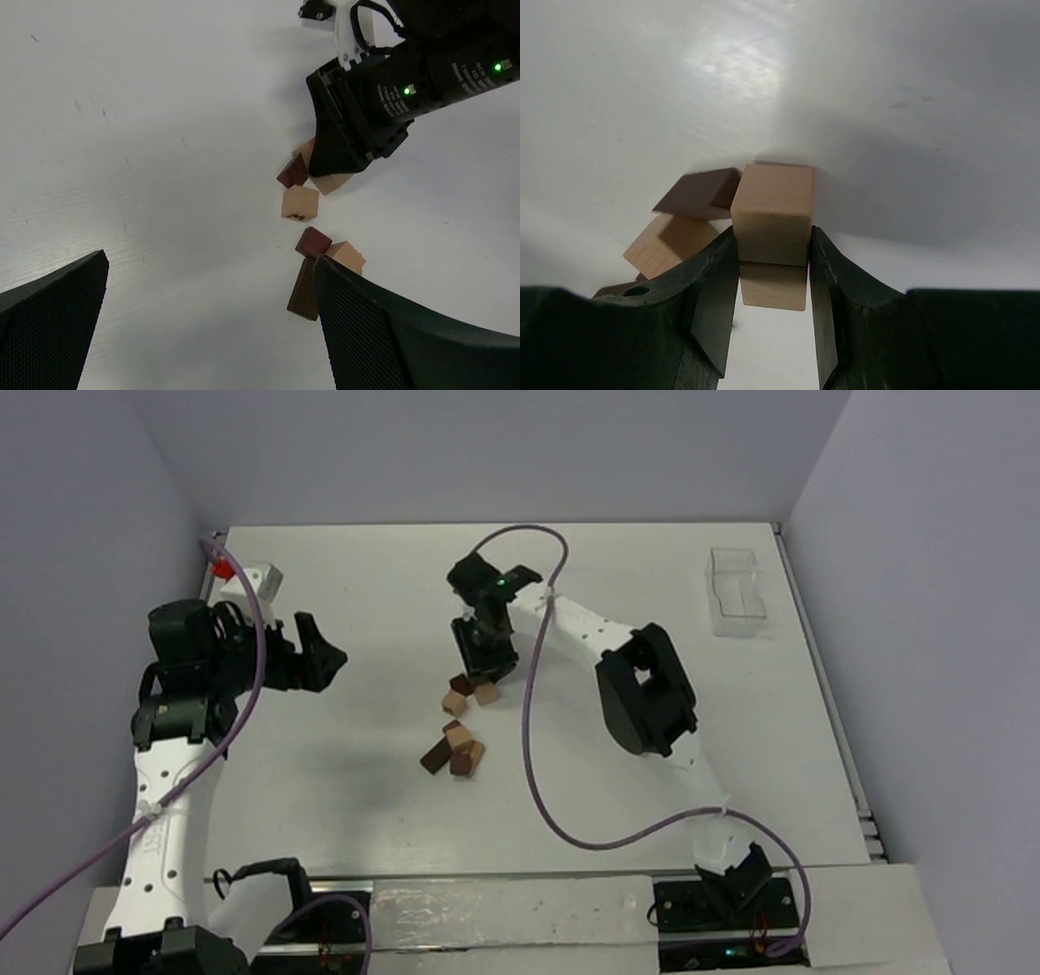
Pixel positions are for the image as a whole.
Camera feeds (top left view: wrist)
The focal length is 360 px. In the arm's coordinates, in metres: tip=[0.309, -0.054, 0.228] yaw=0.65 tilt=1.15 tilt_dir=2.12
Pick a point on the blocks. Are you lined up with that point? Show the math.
Blocks: at (299, 203)
Going straight down, the gripper lands at: (167, 289)
Gap right in the picture ≈ 0.132 m
Gap up in the picture ≈ 0.093 m
Picture right, in the arm's axes = (cos(yaw), sin(yaw)) = (cos(0.65), sin(0.65)) = (0.796, 0.605)
Picture up, in the arm's axes = (-sin(yaw), cos(yaw)) = (-0.605, 0.796)
Move = gap right × picture right + gap up × picture up = 0.132 × (0.796, 0.605) + 0.093 × (-0.605, 0.796) = (0.049, 0.154) m
Goal = tip + move = (0.309, -0.054) + (0.049, 0.154) = (0.358, 0.100) m
Length of the move = √(0.049² + 0.154²) = 0.162 m
Lined up (within 0.02 m)? 0.162 ≥ 0.02, so no
